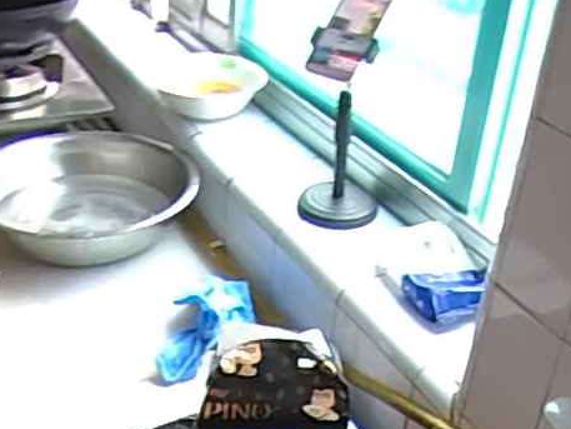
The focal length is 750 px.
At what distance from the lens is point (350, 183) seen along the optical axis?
42.81 inches

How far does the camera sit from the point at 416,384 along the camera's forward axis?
773 millimetres

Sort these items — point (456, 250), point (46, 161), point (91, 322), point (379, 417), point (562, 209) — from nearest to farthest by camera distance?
1. point (562, 209)
2. point (379, 417)
3. point (456, 250)
4. point (91, 322)
5. point (46, 161)

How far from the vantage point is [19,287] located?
104.6 centimetres

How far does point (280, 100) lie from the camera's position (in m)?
1.270

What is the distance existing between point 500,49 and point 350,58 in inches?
7.43

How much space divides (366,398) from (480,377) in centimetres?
18.3

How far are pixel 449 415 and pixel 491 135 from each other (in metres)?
0.350

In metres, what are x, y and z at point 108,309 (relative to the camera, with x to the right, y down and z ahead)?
(-0.238, 0.128, 1.025)

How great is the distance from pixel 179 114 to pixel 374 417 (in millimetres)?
679

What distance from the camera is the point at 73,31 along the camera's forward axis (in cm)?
159.0

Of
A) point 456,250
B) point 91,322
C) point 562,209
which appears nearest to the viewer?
point 562,209

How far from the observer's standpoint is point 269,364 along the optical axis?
2.614 feet

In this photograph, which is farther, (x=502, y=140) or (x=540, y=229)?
(x=502, y=140)

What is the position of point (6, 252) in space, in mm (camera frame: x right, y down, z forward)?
(-384, 52, 1058)

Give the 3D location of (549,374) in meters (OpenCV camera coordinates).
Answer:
(0.216, 0.131, 0.602)

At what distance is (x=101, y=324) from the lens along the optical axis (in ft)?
3.303

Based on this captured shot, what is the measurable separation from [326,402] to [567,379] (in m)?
0.288

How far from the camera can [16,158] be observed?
1.214 meters

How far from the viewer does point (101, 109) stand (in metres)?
1.454

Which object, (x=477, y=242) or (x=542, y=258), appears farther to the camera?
(x=477, y=242)

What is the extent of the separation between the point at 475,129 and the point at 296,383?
367mm
